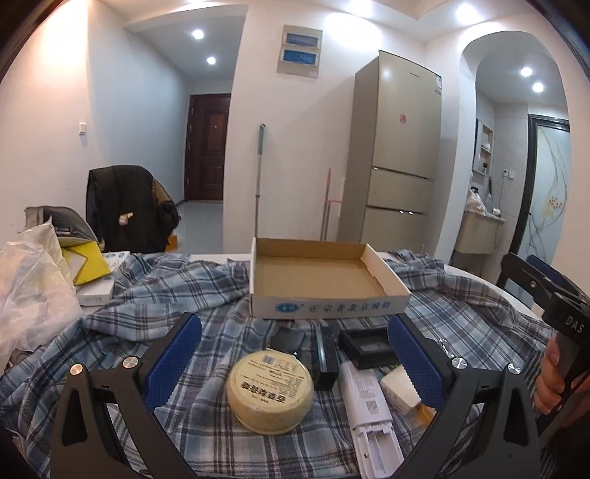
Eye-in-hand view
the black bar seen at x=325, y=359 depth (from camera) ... 200 millimeters
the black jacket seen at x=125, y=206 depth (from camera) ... 1075 millimeters
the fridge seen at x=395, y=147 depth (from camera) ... 1200 millimeters
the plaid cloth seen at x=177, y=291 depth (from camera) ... 287 millimeters
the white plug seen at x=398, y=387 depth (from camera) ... 178 millimeters
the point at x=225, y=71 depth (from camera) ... 2827 millimeters
